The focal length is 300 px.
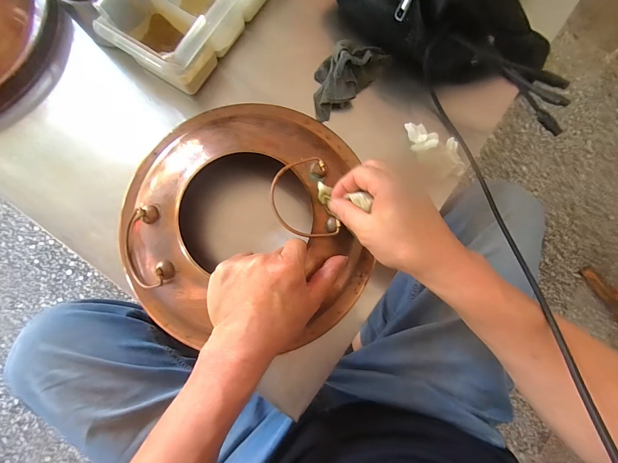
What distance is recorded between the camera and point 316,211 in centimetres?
31.1

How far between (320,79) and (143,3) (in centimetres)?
21.5

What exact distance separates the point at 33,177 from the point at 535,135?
1117mm

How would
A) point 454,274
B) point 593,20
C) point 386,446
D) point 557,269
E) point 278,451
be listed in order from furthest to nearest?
point 593,20
point 557,269
point 278,451
point 386,446
point 454,274

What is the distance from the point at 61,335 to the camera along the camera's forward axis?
1.145 feet

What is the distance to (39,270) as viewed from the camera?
777 mm

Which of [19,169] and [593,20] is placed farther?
[593,20]

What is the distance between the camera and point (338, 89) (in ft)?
1.186

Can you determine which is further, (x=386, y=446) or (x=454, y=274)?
(x=386, y=446)

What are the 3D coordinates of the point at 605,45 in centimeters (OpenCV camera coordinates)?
(89.9, -56.5, 91.9)

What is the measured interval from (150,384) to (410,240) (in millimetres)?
355

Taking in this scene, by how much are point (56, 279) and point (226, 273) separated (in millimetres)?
761

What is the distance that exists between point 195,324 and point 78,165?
0.239 m

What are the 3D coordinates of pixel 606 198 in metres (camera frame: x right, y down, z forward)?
(0.828, -0.092, 0.844)

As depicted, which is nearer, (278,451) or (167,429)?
(167,429)

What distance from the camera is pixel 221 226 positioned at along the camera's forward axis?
0.358 m

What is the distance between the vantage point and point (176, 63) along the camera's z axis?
313 millimetres

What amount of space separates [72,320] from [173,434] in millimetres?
217

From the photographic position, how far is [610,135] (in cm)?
87.6

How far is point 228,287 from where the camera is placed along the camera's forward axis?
0.272 m

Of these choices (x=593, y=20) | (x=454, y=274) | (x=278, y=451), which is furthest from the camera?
(x=593, y=20)

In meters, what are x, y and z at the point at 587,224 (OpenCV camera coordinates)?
(0.762, -0.018, 0.828)

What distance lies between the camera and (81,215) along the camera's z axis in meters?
0.350
